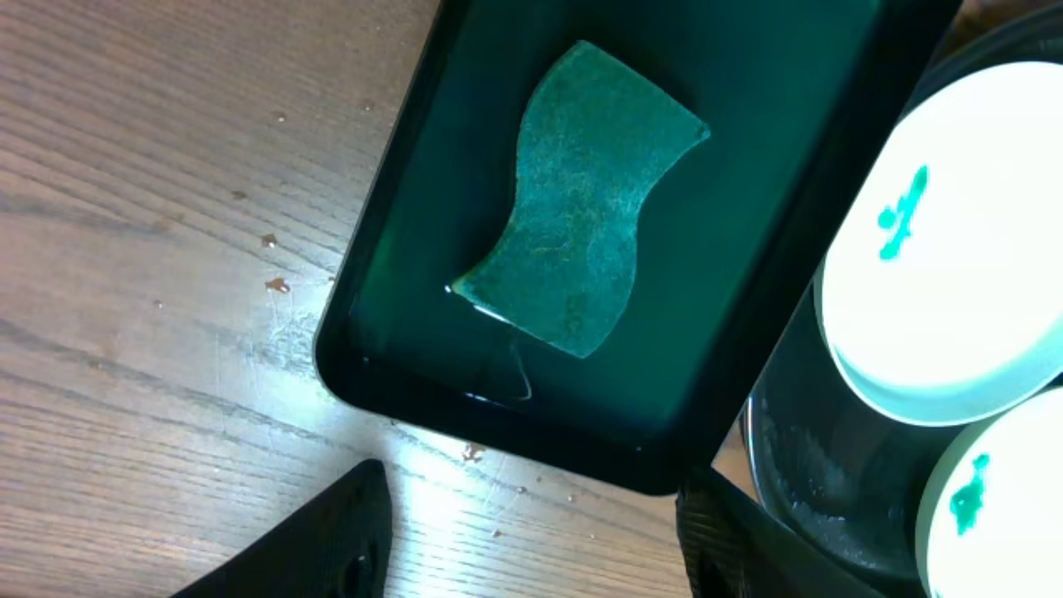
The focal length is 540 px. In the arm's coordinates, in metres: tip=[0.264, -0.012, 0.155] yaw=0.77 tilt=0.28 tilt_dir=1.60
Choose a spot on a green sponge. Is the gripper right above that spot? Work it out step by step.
Green sponge: at (607, 132)
Where the gripper would land: (471, 299)
Error right in the image ~ 0.056 m
Error up in the image ~ 0.067 m
Image right, in the arm's axes = (cos(yaw), sin(yaw)) = (cos(0.77), sin(0.77)) = (0.718, 0.696)
Image up, in the arm's axes = (-sin(yaw), cos(yaw)) = (-0.696, 0.718)
Move = error right * image right + error up * image up = 0.056 * (0.718, 0.696) + 0.067 * (-0.696, 0.718) = (-0.006, 0.087) m
New position = tip + move = (0.264, -0.012) + (-0.006, 0.087) = (0.258, 0.075) m
Distance to move = sqrt((-0.006)**2 + 0.087**2) = 0.087 m
Lined up (within 0.02 m)? 0.087 >= 0.02, so no
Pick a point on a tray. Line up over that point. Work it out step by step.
Tray: at (791, 72)
Where the gripper would land: (471, 299)
Error right in the image ~ 0.152 m
Error up in the image ~ 0.098 m
Image right, in the arm's axes = (cos(yaw), sin(yaw)) = (cos(0.77), sin(0.77)) = (0.718, 0.696)
Image up, in the arm's axes = (-sin(yaw), cos(yaw)) = (-0.696, 0.718)
Move = error right * image right + error up * image up = 0.152 * (0.718, 0.696) + 0.098 * (-0.696, 0.718) = (0.041, 0.176) m
New position = tip + move = (0.264, -0.012) + (0.041, 0.176) = (0.305, 0.164) m
Distance to move = sqrt(0.041**2 + 0.176**2) = 0.181 m
Lined up before the move (within 0.02 m)? 0.181 >= 0.02, so no
